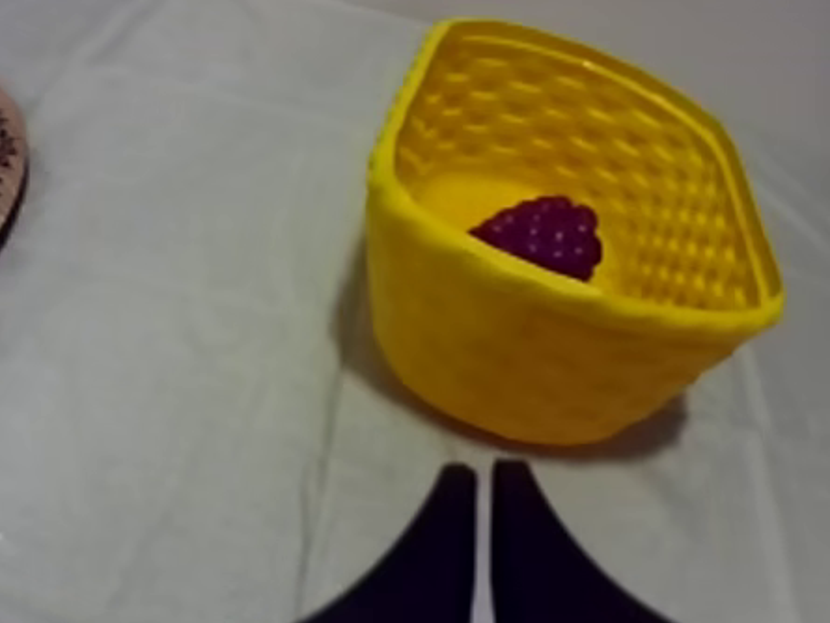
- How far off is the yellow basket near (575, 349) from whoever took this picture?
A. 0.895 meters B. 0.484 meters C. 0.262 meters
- C
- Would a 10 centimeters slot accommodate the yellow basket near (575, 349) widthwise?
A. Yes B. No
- B
